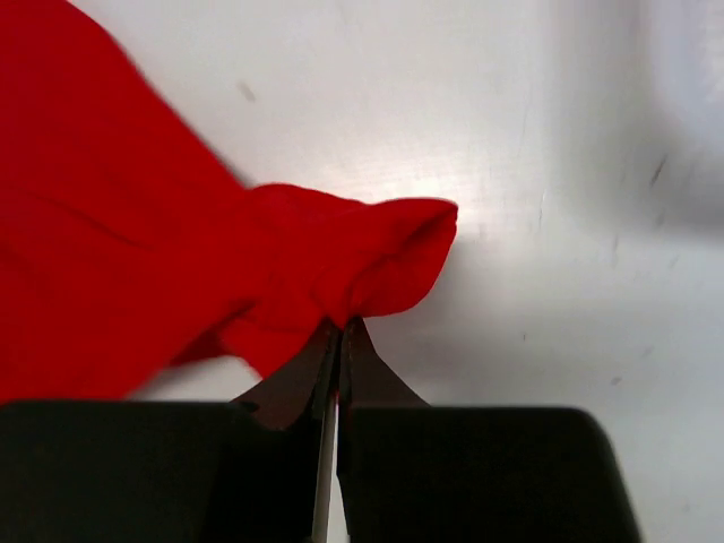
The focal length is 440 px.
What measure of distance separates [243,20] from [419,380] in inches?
8.92

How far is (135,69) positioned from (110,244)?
0.330 ft

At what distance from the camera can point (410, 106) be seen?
23.6 centimetres

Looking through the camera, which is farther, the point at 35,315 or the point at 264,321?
the point at 35,315

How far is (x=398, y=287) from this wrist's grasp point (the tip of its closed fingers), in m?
0.04

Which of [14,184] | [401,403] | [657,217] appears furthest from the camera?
[14,184]

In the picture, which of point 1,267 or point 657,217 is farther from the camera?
point 1,267

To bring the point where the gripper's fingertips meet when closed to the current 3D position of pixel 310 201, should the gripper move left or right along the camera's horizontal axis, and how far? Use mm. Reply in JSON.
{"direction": "left", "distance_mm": 21}

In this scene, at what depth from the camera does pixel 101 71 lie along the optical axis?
0.818 ft

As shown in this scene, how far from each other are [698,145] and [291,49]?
0.21 meters

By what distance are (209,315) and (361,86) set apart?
148 millimetres

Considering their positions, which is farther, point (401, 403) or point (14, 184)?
point (14, 184)

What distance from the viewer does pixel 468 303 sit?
0.776 ft

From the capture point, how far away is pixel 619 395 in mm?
225

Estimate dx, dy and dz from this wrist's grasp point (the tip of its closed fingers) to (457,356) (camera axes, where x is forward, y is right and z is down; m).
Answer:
(0.090, 0.058, 0.026)

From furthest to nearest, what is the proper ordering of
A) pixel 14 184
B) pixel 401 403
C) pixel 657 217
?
pixel 14 184 → pixel 657 217 → pixel 401 403

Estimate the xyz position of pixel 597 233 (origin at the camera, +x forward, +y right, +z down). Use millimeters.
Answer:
(221, 118, -23)

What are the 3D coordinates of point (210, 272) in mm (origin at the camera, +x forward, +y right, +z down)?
(235, -81, -3)

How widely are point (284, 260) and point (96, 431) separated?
0.625 ft

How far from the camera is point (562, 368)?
22.9 cm

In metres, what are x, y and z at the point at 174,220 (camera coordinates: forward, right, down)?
(0.242, -0.103, -0.032)

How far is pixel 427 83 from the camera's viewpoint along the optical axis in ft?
0.77

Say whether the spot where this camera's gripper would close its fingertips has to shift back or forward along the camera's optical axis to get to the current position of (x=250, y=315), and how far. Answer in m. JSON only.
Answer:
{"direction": "forward", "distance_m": 0.081}

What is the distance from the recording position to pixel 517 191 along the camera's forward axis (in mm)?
228

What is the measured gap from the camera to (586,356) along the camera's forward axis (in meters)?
0.23

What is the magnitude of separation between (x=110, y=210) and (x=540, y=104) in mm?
238

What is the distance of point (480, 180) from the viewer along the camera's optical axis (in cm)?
23.1
